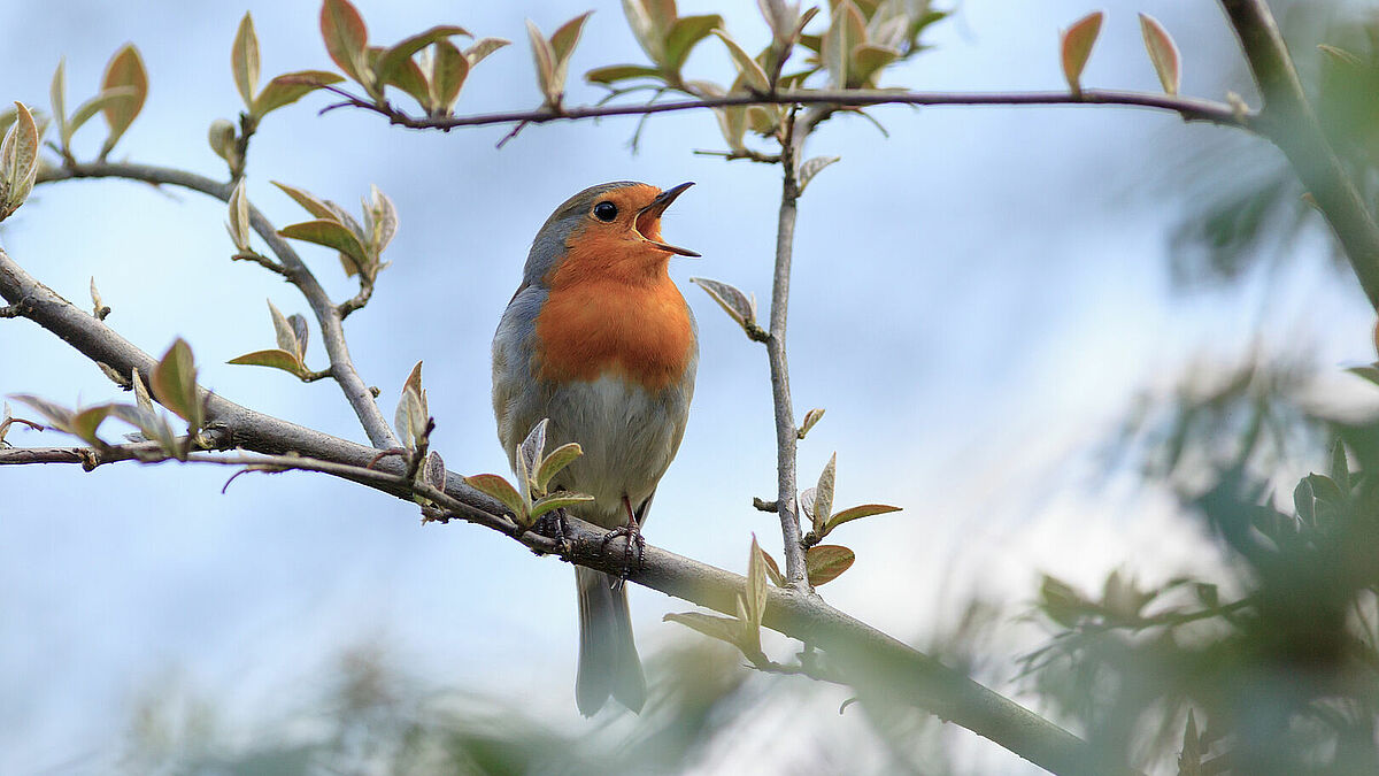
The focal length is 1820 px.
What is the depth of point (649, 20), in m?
0.368
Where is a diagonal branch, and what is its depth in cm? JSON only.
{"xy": [290, 269], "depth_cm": 46.8}
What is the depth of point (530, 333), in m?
0.600
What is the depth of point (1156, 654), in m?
0.290
